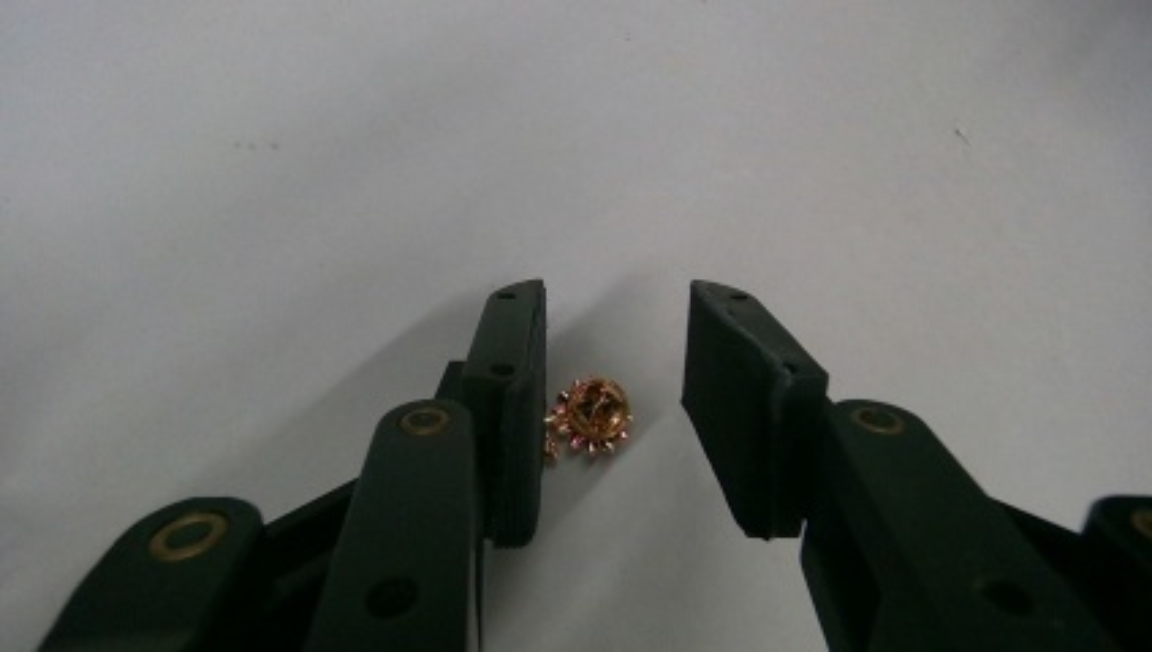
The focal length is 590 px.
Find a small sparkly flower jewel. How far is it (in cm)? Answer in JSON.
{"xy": [590, 417], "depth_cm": 11.2}
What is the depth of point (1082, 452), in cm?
14.8
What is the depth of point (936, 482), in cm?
6.1
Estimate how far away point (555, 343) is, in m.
0.115
